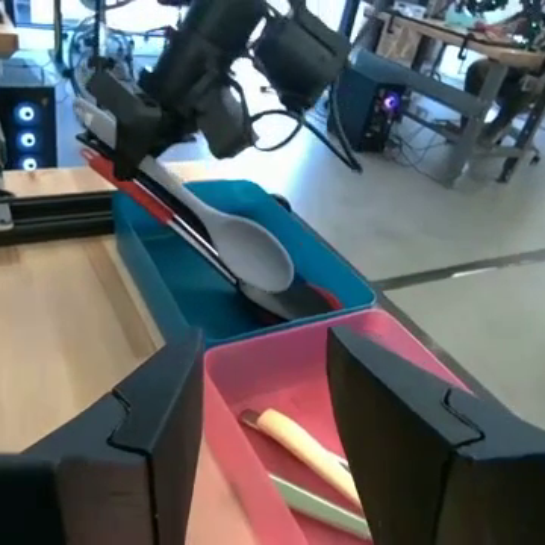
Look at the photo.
would 8.2 inches of forward travel leave the gripper short of the grey spatula located at (x=253, y=249)
Write 1 for yes and 0 for no.
1
Ignoring left-right and up-down, how far ahead of the fingers along the gripper's pointing direction is the red-handled utensil located at (x=143, y=193)?
about 16.5 inches
What lateral offset separates the red-handled utensil located at (x=143, y=193) from the gripper's fingertips?
left by 4.0 inches
